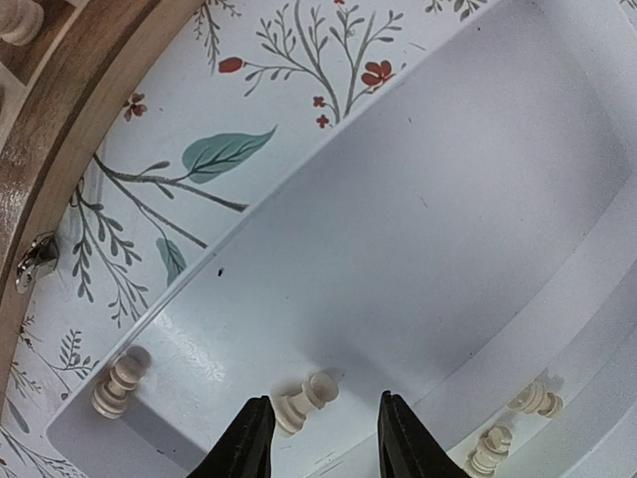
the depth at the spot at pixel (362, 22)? About 10.2 centimeters.
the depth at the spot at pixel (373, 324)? About 11.8 centimeters.
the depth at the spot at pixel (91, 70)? About 7.7 centimeters.
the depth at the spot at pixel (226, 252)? About 11.3 centimeters.
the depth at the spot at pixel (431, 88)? About 10.6 centimeters.
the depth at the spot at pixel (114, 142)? About 10.5 centimeters.
